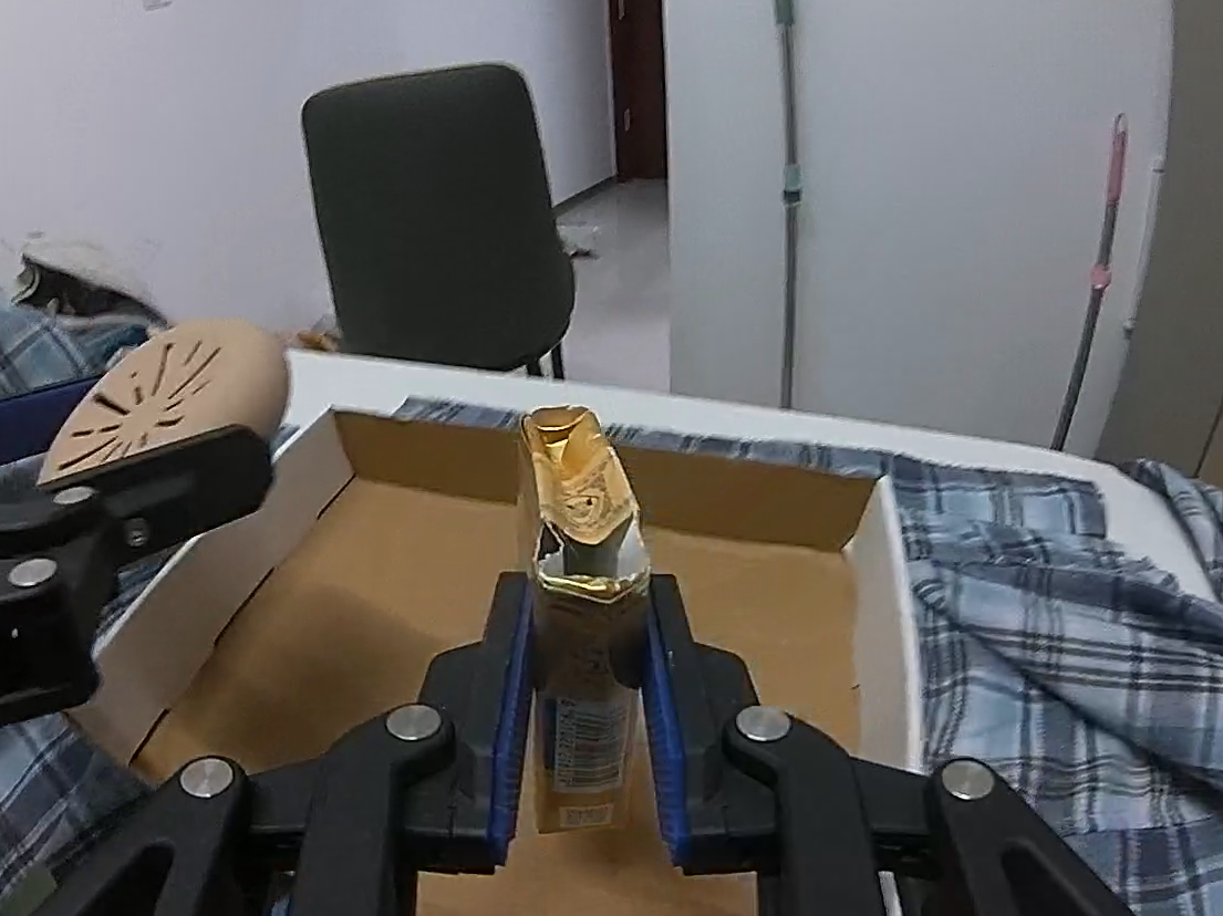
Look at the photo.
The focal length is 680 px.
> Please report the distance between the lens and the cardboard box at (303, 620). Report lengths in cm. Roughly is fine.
Roughly 24 cm from the viewpoint.
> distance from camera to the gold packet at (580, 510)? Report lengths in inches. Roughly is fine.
That's 4 in.
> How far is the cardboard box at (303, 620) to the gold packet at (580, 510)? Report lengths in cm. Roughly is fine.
Best guess: 18 cm.
